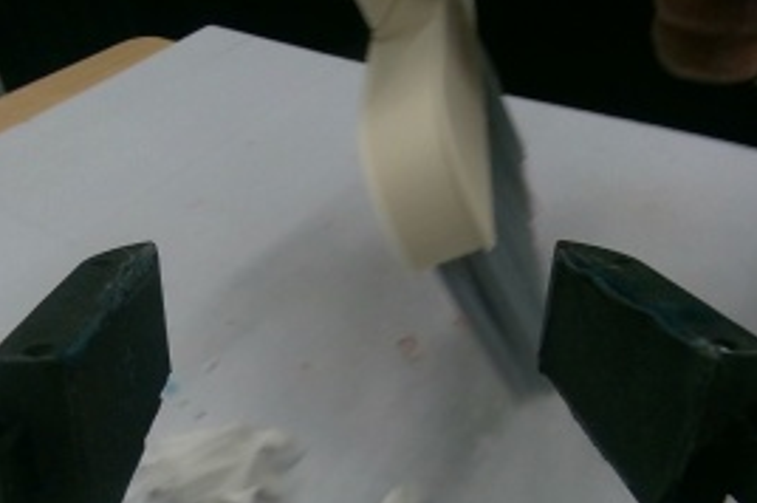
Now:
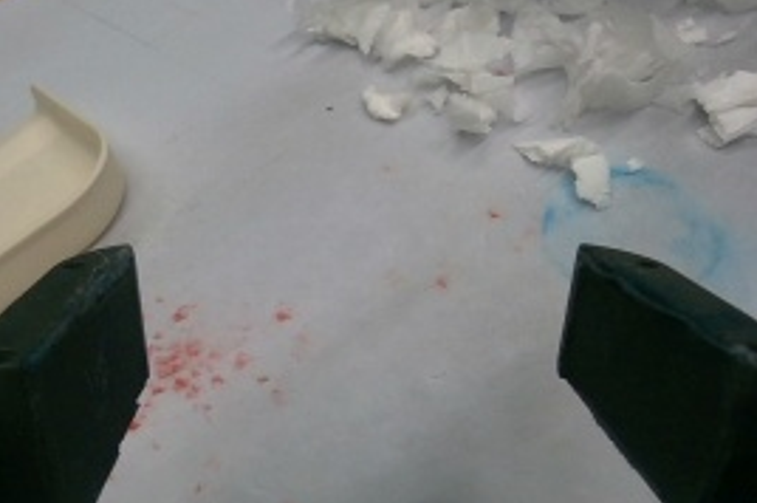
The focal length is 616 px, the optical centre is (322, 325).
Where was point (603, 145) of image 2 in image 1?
out of view
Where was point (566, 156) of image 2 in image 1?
out of view
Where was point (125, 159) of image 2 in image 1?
out of view
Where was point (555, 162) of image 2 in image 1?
out of view
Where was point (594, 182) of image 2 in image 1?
out of view
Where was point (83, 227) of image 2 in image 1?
out of view
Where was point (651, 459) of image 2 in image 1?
on the gripper
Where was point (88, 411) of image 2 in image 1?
on the gripper
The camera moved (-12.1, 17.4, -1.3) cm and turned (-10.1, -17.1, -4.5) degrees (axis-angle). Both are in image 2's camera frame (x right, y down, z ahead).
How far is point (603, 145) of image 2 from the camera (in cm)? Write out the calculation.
Same point in image 1: out of view, so can't triangulate
Estimated depth ≈ 18.9 cm
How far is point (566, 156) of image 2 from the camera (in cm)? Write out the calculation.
Same point in image 1: out of view, so can't triangulate
Estimated depth ≈ 18.7 cm
